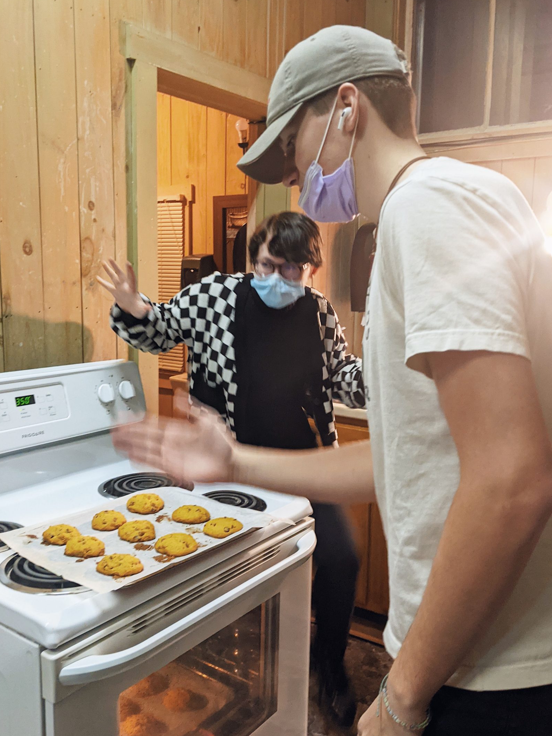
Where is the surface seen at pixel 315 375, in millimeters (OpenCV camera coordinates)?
(125, 23, 2019)

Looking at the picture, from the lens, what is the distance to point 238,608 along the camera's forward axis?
116 centimetres

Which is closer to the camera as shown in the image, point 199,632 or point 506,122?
point 199,632

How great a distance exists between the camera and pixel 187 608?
1.03 meters

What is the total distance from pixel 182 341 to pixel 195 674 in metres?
0.98

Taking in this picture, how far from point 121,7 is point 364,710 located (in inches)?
92.1

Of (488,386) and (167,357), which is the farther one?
(167,357)

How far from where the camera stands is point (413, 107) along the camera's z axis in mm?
799

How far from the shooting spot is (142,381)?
1.93 metres

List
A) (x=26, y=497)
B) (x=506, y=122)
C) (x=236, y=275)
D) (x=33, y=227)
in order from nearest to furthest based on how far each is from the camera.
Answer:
(x=26, y=497) → (x=33, y=227) → (x=236, y=275) → (x=506, y=122)

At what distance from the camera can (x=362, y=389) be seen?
204 centimetres

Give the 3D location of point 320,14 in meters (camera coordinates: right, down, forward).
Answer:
(0.18, -1.47, 2.60)

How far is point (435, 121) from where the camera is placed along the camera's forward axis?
2878 millimetres

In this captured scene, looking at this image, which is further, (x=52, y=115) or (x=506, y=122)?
(x=506, y=122)

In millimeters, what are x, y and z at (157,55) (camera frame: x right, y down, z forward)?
(-351, -925, 1845)

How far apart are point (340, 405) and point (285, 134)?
1784 mm

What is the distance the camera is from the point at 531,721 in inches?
25.1

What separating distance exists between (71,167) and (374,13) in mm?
1941

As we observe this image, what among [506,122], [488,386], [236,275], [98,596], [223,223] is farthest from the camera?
[223,223]

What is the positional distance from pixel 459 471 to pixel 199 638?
66 cm

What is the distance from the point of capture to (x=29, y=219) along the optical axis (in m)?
1.57

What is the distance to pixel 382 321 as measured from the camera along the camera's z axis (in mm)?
645

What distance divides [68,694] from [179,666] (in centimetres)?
33
